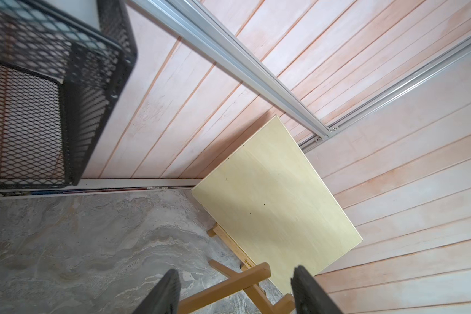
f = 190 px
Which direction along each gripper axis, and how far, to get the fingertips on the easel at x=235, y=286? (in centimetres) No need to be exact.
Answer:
Left: 0 cm, down: 19 cm, forward: 12 cm.
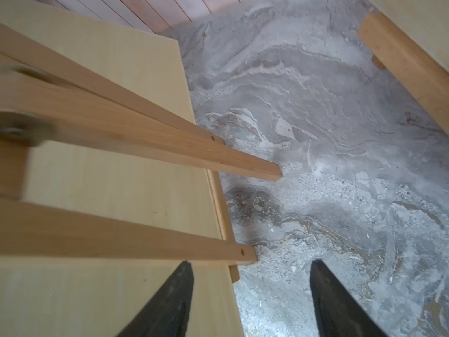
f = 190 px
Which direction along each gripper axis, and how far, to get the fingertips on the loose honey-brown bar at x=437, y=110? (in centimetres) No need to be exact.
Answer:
Right: 14 cm, up: 5 cm, forward: 9 cm.
